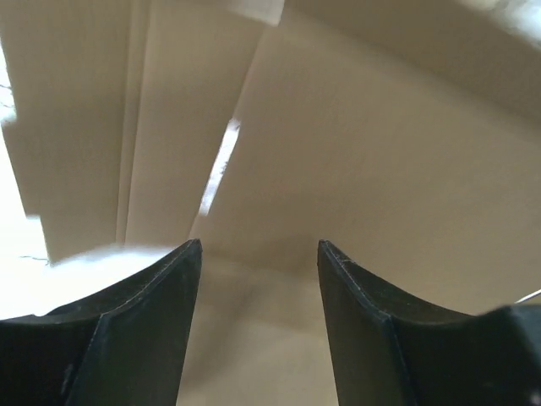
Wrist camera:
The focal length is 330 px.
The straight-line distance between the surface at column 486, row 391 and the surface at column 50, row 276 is 198 mm.
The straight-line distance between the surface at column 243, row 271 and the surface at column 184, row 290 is 82 mm.
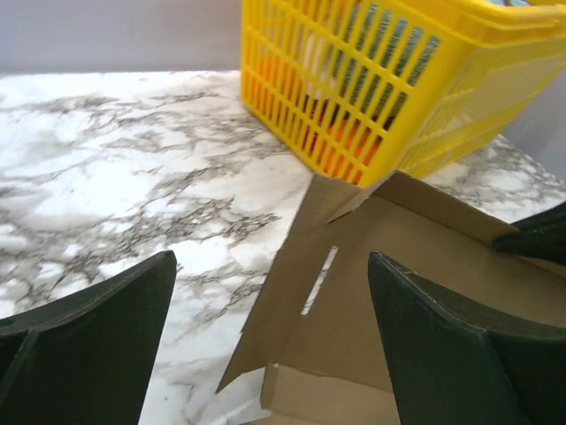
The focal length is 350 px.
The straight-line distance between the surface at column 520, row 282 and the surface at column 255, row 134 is 356 mm.
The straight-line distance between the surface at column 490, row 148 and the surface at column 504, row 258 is 480 mm.
